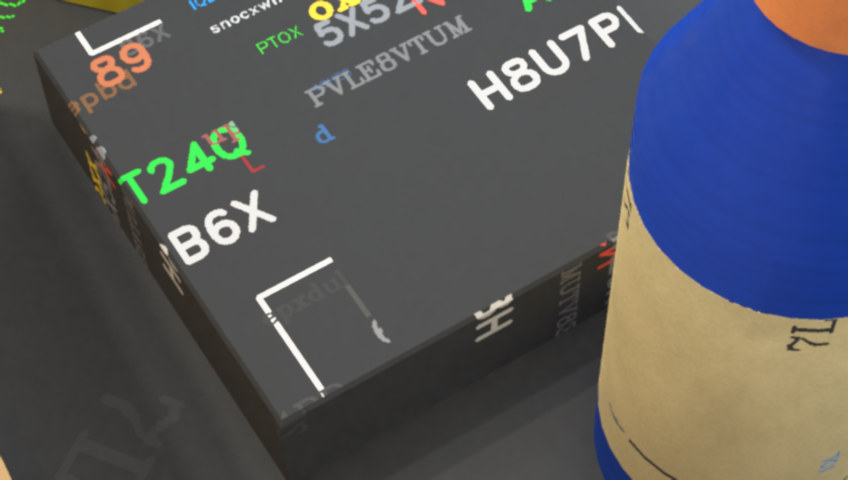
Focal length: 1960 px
Query: What distance separates the spot at 542,183 from the camera?
(a) 19 centimetres
(b) 82 centimetres
(c) 39 centimetres
Result: c
Query: What distance separates the spot at 237,340 from the camera?
(a) 38 centimetres
(b) 23 centimetres
Result: a
Query: What distance separates the spot at 20,455 from the camera?
(a) 10 centimetres
(b) 20 centimetres
(c) 5 centimetres
(d) 39 centimetres
Result: d
